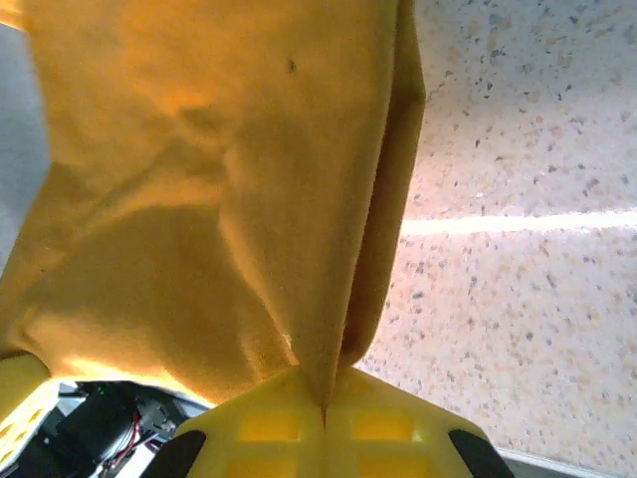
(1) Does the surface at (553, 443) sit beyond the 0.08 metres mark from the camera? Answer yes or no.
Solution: yes
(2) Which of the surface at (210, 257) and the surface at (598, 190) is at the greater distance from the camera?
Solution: the surface at (210, 257)
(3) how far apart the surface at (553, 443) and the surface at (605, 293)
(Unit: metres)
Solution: They're about 0.093 metres apart.
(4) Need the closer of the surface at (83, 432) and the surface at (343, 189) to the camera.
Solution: The surface at (343, 189) is the nearer one.
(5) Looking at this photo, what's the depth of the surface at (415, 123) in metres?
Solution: Close to 0.126 metres.
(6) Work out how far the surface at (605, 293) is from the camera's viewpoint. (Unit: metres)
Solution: Its depth is about 0.139 metres.
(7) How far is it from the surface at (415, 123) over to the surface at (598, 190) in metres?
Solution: I get 0.062 metres.
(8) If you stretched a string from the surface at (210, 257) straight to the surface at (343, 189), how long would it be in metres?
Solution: Just about 0.086 metres.
